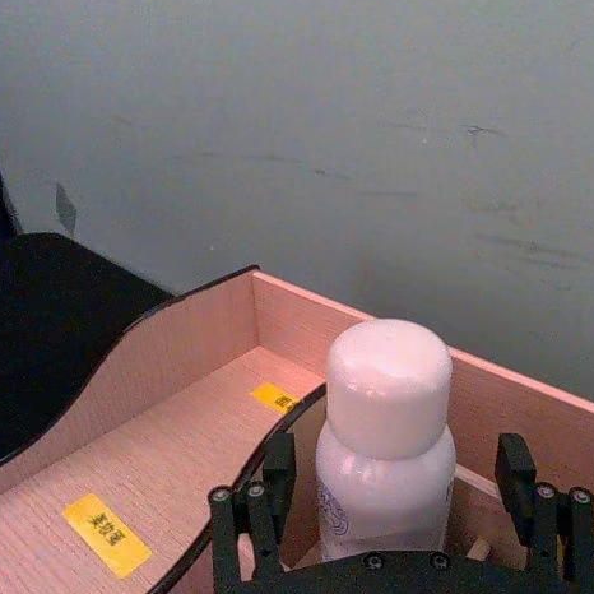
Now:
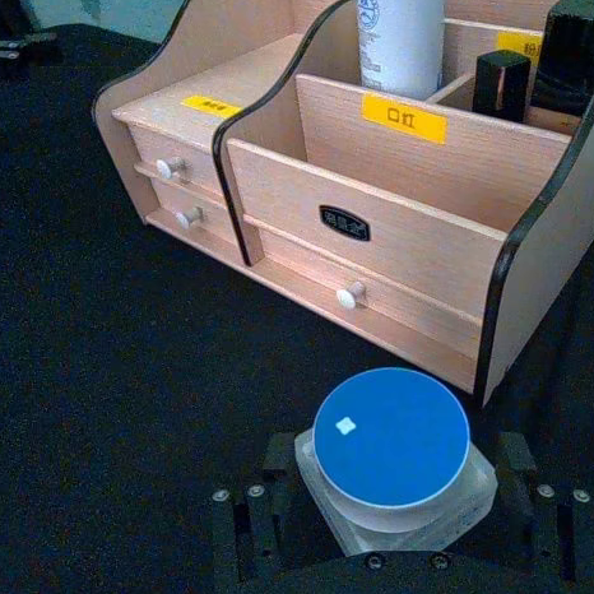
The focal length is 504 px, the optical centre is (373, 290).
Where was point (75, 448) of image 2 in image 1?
out of view
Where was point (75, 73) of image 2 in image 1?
[20, 308]
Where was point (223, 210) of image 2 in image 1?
out of view
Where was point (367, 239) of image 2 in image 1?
out of view
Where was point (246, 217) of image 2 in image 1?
out of view
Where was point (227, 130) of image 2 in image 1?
out of view
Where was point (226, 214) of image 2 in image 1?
out of view
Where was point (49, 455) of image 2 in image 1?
out of view
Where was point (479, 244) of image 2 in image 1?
out of view
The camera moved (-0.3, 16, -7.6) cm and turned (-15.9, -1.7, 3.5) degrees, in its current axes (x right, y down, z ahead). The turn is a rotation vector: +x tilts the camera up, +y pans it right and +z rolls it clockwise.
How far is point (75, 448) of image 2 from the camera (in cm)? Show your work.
Same point in image 1: out of view, so can't triangulate
Depth by eye ~ 23.6 cm
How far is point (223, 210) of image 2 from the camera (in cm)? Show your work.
Same point in image 1: out of view, so can't triangulate
Depth by eye ~ 31.2 cm
